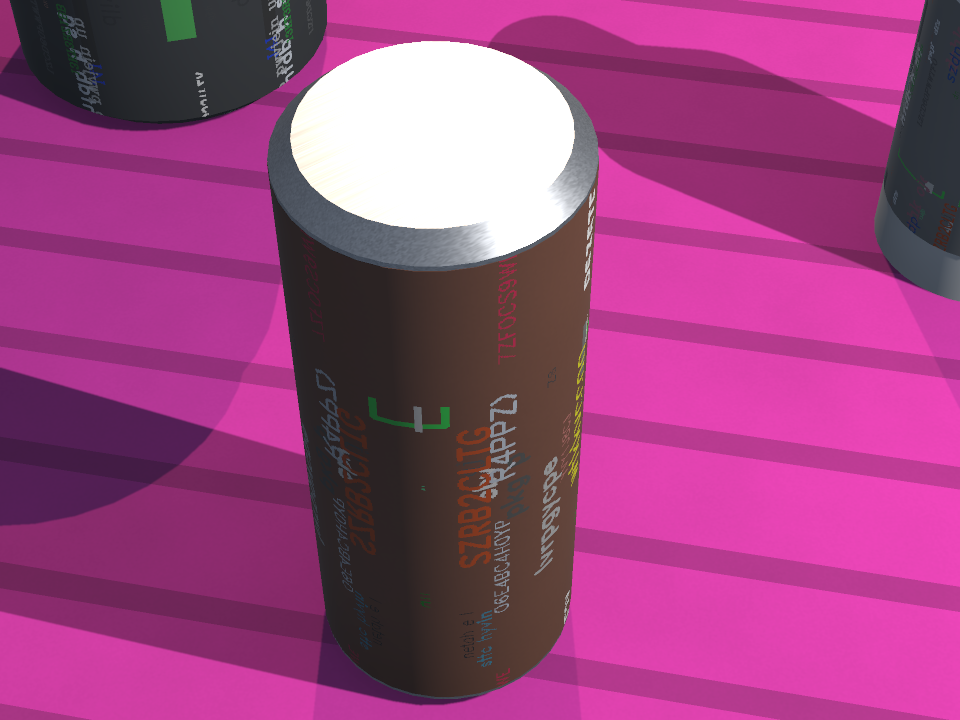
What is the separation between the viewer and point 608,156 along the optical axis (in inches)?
18.27

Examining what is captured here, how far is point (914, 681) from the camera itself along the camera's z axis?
35.5 cm

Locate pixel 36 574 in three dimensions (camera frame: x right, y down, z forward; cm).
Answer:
(-9.8, 4.7, 37.4)

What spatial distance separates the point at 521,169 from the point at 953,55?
16.2cm

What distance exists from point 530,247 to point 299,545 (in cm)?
14.3

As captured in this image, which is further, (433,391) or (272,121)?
(272,121)

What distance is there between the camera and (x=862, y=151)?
0.47 metres

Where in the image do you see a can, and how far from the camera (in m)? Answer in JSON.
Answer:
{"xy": [439, 353], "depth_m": 0.268}

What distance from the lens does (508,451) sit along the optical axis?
0.956 feet

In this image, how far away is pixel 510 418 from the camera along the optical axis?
28.5 centimetres

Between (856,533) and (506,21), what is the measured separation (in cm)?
20.2

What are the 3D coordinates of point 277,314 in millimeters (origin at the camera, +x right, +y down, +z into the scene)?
(-51, -11, 425)

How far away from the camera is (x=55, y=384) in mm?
410

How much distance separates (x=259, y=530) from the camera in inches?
15.01

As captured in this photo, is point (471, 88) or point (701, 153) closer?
point (471, 88)

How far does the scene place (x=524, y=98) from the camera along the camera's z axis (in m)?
0.27

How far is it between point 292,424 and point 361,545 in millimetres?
92

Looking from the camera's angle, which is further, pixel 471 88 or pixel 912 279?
pixel 912 279
